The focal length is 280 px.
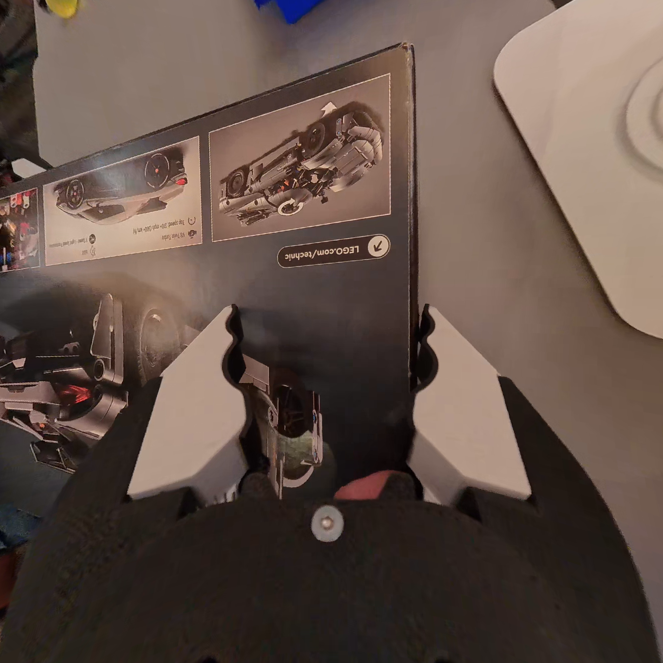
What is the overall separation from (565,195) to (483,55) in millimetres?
128

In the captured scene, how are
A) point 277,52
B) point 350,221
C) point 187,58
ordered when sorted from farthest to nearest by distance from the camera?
point 187,58 > point 277,52 > point 350,221

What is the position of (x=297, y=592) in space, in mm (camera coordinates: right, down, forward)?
(-5, 39, 42)

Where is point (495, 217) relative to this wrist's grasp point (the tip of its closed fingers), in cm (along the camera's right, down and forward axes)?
(11.1, -6.3, 3.8)

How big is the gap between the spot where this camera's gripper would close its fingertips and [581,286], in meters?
0.153

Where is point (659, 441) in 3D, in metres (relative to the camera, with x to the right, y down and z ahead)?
(0.176, 0.059, 0.149)

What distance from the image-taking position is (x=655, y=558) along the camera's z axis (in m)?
0.144

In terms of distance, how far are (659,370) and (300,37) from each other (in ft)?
1.267

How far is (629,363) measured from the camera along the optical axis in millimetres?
157

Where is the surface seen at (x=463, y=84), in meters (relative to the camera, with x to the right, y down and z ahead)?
(0.099, -0.184, 0.208)

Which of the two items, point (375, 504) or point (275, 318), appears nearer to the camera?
point (375, 504)

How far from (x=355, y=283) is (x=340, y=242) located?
20 millimetres

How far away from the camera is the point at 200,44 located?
31.7cm

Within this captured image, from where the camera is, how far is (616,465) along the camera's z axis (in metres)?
0.154

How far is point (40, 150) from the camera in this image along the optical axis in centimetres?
41.5

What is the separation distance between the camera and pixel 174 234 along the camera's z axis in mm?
164

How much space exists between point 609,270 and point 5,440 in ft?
1.491

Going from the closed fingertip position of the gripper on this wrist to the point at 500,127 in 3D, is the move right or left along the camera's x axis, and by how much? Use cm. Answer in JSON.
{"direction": "right", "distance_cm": 11.8}

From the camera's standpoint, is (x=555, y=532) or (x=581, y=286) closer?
(x=555, y=532)

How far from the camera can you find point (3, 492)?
0.232 metres

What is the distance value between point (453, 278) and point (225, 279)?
150 millimetres

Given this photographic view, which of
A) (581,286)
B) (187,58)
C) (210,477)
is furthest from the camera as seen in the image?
(187,58)

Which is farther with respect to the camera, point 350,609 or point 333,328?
point 333,328

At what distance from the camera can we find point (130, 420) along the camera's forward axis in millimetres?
72

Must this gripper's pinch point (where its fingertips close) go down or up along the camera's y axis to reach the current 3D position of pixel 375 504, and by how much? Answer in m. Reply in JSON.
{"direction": "down", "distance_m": 0.048}

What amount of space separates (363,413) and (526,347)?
0.123m

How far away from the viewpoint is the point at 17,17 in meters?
2.142
